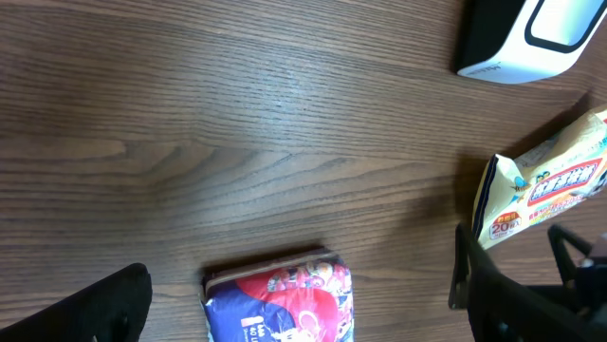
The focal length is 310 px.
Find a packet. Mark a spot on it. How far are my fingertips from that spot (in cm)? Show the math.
Where the fingertips would meet: at (301, 281), depth ≈ 9.5 cm
Packet: at (534, 185), depth ≈ 30.6 cm
Ahead = object depth − fingertip depth = 30.6 − 9.5 = 21.1 cm
Right of the fingertips ≈ 23.2 cm
Down from the fingertips ≈ -2.0 cm
Total distance = √(ahead² + right² + down²) = √(21.1² + 23.2² + (-2.0)²) = 31.4 cm
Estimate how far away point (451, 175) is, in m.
0.34
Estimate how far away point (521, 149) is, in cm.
36.5
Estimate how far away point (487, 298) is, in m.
0.09
